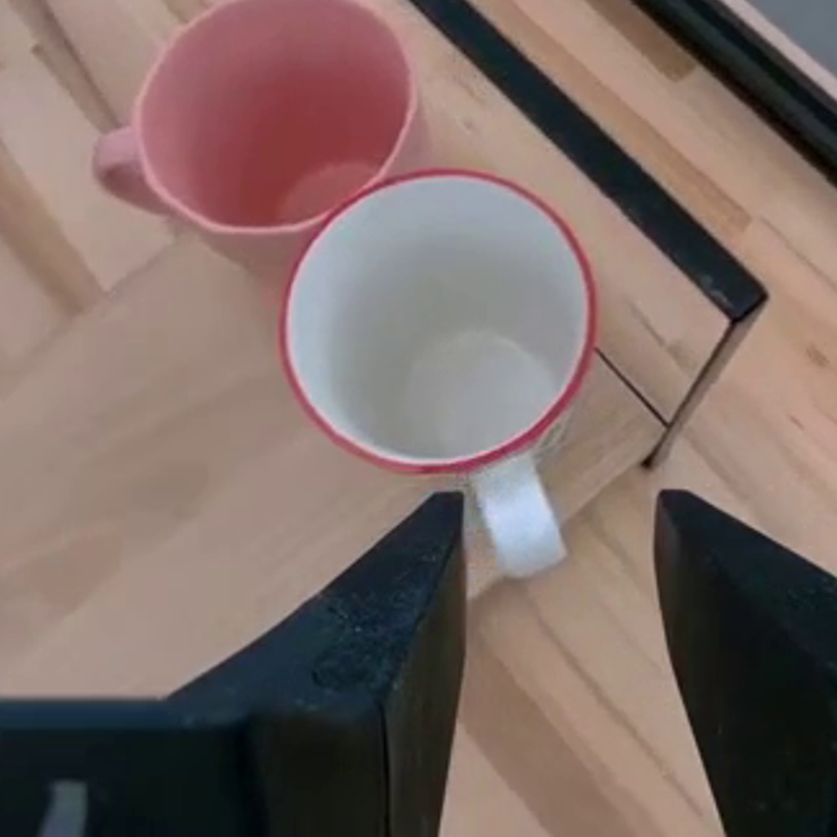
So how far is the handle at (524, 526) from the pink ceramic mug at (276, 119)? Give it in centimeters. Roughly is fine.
Somewhere around 17 cm.
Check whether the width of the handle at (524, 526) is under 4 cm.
Yes.
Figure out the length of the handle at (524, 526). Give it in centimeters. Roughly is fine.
Looks like 3 cm.
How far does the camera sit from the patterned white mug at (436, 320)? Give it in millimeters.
The patterned white mug at (436, 320) sits about 270 mm away.
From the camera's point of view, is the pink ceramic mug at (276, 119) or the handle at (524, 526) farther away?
The pink ceramic mug is further.
